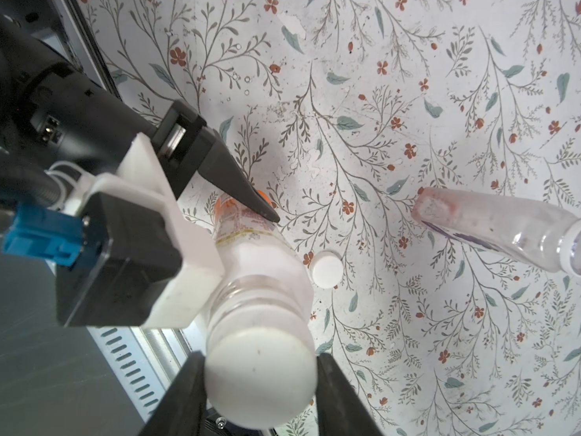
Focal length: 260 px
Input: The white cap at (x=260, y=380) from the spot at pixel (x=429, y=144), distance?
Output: Approximately 330 millimeters
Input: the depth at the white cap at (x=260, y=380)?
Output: Approximately 84 millimeters
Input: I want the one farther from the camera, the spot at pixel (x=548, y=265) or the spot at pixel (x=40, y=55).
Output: The spot at pixel (x=548, y=265)
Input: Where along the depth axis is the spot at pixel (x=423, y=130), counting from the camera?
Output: Approximately 329 millimeters
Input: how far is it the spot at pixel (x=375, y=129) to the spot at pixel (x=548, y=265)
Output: Approximately 185 millimeters
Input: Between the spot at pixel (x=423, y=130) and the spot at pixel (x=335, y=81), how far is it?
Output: Approximately 120 millimeters
